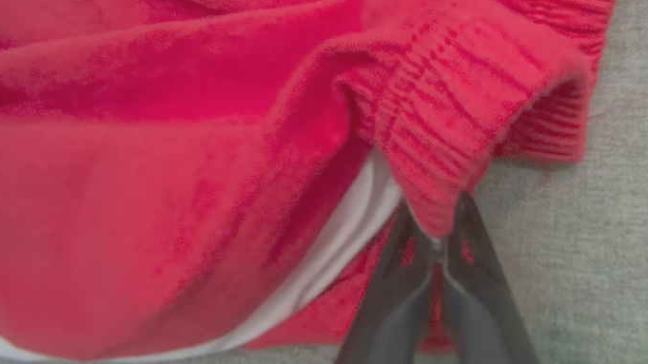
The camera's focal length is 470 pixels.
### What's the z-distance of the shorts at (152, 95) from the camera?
12.2 cm

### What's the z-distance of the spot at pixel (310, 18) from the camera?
10.1 cm

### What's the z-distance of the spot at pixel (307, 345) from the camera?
11.2 cm

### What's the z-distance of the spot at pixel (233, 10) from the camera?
11.5 cm

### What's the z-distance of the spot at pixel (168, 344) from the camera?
11.4 cm

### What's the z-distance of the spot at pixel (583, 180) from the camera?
9.5 cm

